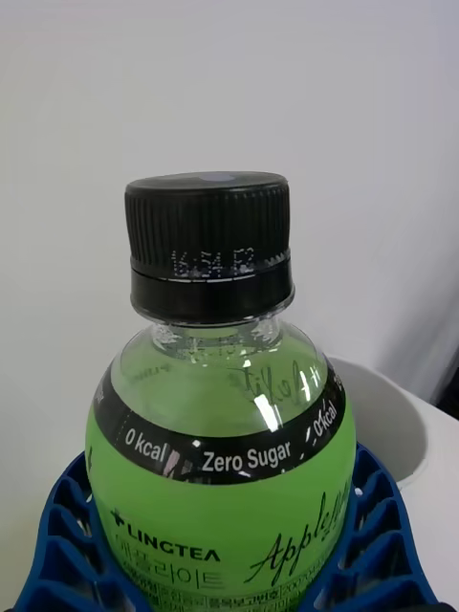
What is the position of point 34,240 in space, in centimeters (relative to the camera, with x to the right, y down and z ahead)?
(-11.8, -4.1, 22.7)

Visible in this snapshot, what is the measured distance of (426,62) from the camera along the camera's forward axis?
0.437m

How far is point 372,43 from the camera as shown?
1.215 feet

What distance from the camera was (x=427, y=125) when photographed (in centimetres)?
49.3

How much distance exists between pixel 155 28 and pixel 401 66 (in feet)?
1.014

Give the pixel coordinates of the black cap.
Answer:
(209, 245)

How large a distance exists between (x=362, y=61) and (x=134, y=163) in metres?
0.274

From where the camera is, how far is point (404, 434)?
43.6cm

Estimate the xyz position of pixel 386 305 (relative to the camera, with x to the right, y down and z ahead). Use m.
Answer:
(0.271, -0.004, 0.641)

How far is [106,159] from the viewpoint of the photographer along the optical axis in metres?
0.238

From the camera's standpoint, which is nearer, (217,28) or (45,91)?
(45,91)

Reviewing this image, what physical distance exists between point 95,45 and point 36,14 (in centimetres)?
3.1

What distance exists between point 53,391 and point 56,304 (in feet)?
0.227

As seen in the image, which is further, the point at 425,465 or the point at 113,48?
the point at 425,465

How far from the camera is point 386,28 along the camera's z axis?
14.77 inches

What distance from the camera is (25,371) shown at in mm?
257

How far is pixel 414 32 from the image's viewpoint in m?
0.403

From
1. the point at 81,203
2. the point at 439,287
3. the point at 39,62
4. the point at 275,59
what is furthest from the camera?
the point at 439,287
